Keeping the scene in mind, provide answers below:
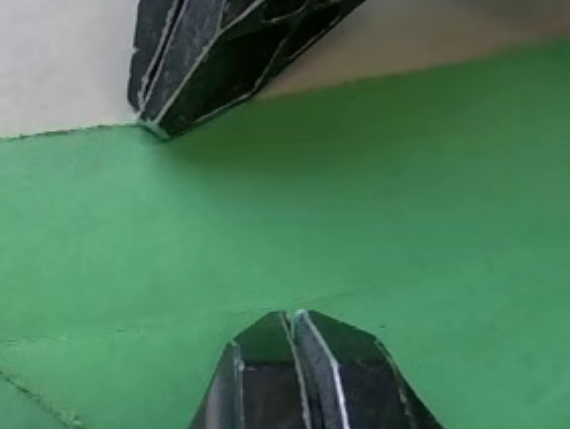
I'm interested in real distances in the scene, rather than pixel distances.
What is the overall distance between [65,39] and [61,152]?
0.025 m

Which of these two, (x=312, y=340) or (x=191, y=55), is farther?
(x=191, y=55)

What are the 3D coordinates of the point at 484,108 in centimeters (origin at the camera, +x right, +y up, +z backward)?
(3.0, 1.6, -12.5)

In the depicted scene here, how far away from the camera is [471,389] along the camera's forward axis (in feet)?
0.318

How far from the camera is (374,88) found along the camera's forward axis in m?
0.127

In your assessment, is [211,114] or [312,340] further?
[211,114]

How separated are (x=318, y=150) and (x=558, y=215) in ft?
0.114

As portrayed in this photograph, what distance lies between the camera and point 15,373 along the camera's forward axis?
0.302 feet

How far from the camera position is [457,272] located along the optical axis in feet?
0.351

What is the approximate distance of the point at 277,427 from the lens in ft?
0.221

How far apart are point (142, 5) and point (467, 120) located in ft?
0.167

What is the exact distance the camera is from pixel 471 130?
122 mm

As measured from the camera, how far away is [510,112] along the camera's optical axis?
0.125m

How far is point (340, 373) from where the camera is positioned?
0.240 feet

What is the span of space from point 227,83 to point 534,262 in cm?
5.0

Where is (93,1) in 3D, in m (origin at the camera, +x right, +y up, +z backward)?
(-0.032, 0.036, -0.136)

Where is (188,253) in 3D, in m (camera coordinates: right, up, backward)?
(-0.013, -0.005, -0.106)

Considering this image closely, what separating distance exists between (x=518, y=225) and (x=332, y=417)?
0.176 ft

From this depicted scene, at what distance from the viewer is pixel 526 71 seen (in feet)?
0.425

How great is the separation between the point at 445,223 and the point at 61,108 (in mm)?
59
